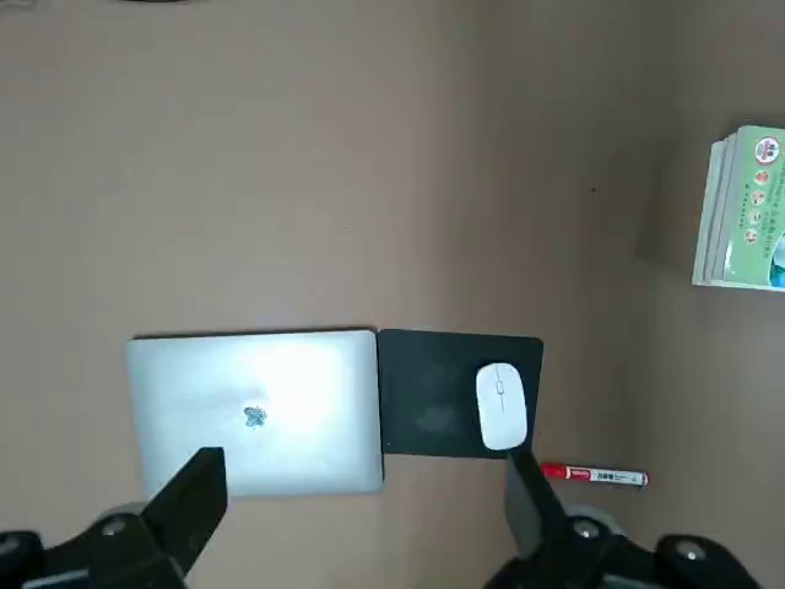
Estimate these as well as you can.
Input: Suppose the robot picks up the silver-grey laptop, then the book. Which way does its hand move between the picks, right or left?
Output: Right
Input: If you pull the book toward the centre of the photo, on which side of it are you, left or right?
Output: Left
